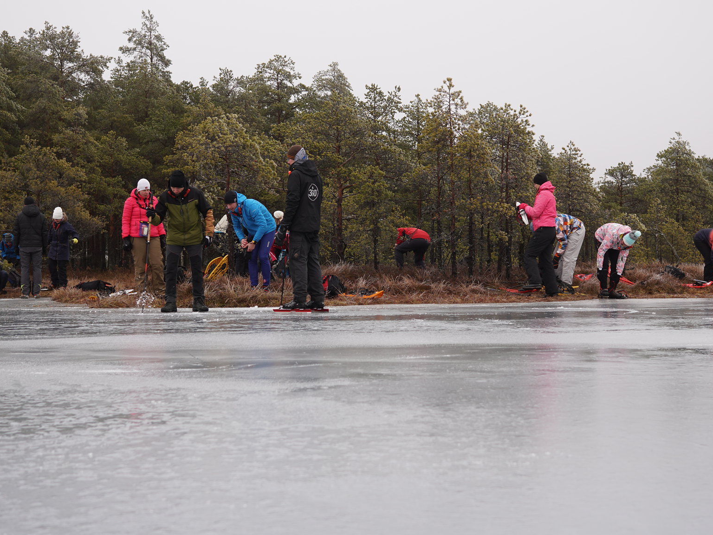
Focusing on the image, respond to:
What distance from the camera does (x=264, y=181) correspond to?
27.1 metres

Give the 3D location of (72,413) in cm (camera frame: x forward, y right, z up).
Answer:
(395, -149, -77)

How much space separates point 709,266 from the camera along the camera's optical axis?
20708 mm

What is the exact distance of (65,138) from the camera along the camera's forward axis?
4739cm

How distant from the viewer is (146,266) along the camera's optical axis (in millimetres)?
13460

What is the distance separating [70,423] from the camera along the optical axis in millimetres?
3702

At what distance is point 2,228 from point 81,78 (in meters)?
22.0

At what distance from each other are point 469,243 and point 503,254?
680 cm

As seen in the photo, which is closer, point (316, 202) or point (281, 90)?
point (316, 202)

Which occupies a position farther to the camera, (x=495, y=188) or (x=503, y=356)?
(x=495, y=188)

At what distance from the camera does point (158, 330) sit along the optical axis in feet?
28.9

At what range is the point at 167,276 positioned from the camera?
12.1 metres

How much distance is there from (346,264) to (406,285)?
3.40 metres

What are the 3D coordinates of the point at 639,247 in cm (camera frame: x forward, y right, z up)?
(6273, 2383, 170)

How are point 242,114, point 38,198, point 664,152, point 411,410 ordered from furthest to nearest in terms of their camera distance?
point 664,152
point 242,114
point 38,198
point 411,410

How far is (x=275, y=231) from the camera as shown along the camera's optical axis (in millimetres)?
15987

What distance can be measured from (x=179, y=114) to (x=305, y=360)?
172 feet

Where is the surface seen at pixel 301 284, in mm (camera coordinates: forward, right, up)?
(11747, -854, -273)

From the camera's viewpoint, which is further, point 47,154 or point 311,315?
point 47,154

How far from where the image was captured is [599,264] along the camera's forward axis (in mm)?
17158

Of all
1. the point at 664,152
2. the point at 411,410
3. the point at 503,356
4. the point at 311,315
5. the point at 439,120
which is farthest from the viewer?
the point at 664,152

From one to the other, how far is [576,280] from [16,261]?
16.6 m

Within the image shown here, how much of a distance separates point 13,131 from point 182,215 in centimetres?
4599
